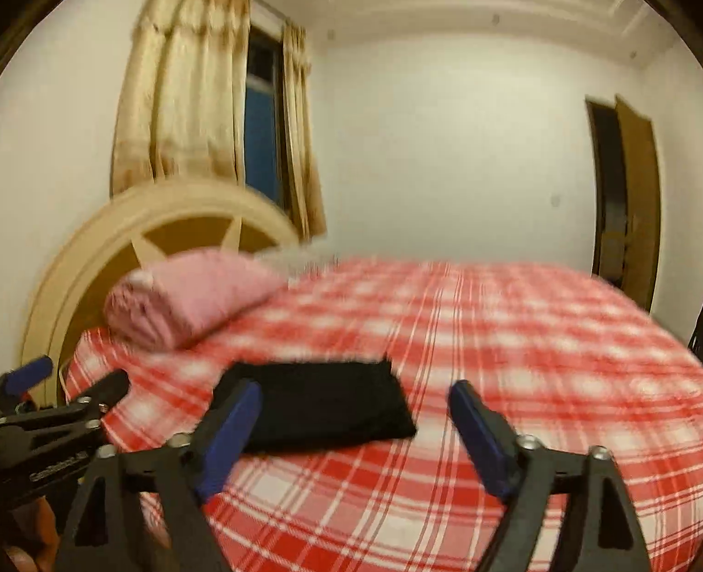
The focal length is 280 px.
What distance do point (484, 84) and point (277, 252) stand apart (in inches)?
90.24

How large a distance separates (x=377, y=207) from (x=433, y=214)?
48.5 cm

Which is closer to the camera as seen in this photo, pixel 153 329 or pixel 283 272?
pixel 153 329

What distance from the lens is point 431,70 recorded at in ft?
6.43

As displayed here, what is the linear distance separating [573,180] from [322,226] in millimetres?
2186

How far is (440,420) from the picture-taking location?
387 mm

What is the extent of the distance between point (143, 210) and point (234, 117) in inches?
31.71

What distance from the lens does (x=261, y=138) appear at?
1672 millimetres

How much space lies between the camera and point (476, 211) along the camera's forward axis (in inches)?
83.71

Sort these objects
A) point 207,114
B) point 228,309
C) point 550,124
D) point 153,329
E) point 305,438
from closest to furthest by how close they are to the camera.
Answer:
point 305,438 → point 153,329 → point 228,309 → point 207,114 → point 550,124

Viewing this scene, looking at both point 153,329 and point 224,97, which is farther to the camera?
point 224,97

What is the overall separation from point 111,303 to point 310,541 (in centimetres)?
89.0

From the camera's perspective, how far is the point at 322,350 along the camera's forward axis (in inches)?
25.12

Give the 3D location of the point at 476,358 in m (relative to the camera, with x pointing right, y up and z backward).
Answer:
(0.269, -0.151, -0.553)

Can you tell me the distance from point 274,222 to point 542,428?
1702mm

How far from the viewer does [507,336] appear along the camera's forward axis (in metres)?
0.61

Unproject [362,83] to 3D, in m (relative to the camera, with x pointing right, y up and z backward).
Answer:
(0.100, 1.932, -2.189)

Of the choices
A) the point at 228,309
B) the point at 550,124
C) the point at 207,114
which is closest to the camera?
the point at 228,309

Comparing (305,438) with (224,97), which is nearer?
(305,438)

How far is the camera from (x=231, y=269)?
2.785ft

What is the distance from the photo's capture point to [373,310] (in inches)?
33.69

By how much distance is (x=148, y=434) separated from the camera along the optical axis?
13.60 inches

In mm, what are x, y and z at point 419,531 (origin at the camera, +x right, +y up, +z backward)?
(73, -256, -209)
